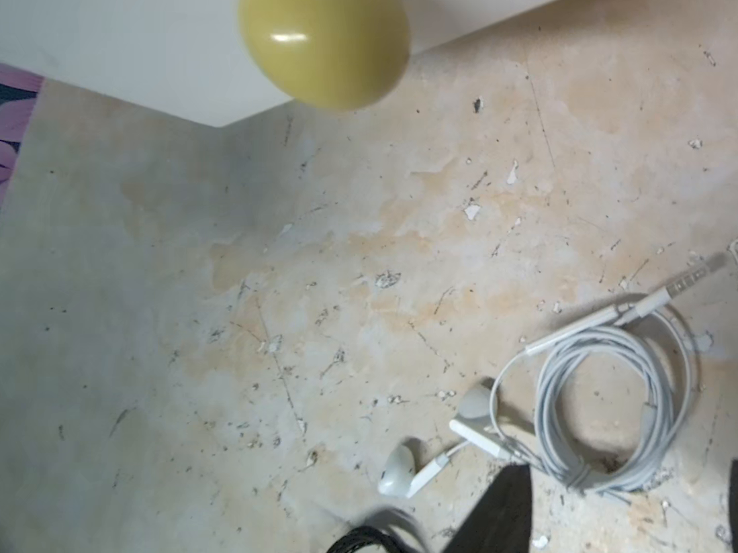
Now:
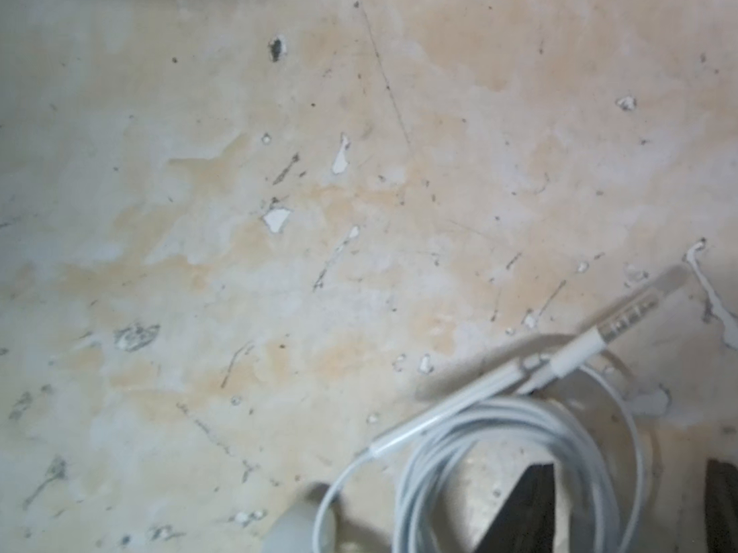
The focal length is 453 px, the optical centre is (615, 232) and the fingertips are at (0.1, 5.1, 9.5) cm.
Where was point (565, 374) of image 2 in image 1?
[644, 315]
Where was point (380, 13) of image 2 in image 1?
[541, 83]
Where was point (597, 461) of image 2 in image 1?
[661, 375]
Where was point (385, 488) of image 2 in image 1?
[527, 384]
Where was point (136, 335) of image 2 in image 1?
[387, 278]
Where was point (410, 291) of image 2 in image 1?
[550, 260]
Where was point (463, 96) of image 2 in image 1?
[590, 137]
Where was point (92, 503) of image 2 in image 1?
[358, 377]
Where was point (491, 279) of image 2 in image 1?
[600, 255]
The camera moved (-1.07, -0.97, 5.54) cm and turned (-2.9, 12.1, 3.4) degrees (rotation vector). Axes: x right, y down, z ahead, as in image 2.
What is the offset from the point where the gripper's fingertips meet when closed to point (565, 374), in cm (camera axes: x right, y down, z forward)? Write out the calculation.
Same point in image 1: (644, 315)
Lens distortion: small
Corrected for the turn = (644, 315) rotated by (2.9, -12.1, -3.4) degrees = (552, 293)
Parallax in y = 293 - 374 = -81 px
Pixels from centre = 293 - 232 = 61 px
Depth = (focal length * move down - pixels from centre * move ahead) / parallax = (453 * (-0.97) - 61 * 5.54) / (-81) = (-439.41 - 337.94) / (-81) = -777.35 / (-81) = 9.6 cm
Right of the camera: about -1.1 cm
Down from the camera: about 2.8 cm
Offset = (right, down, depth) - fingertips = (-1.1, 2.8, 9.6) - (0.1, 5.1, 9.5) = (-1.2, -2.3, 0.1) cm
Would the fingertips close on that exact spot? no
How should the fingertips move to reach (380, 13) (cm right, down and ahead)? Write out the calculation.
Same point in image 1: (541, 83)
Lens distortion: small
Corrected for the turn = (541, 83) rotated by (2.9, -12.1, -3.4) degrees = (425, 55)
Parallax in x = 425 - 380 = 45 px
Pixels from centre = 425 - 615 = -190 px
Depth = (focal length * move right - pixels from centre * move ahead) / parallax = (453 * (-1.07) - (-190) * 5.54) / 45 = (-484.71 - (-1052.6)) / 45 = 567.89 / 45 = 12.6 cm
Right of the camera: about -6.6 cm
Down from the camera: about -5.7 cm
Offset = (right, down, depth) - fingertips = (-6.6, -5.7, 12.6) - (0.1, 5.1, 9.5) = (-6.7, -10.8, 3.1) cm
Would the fingertips close on that exact spot? no
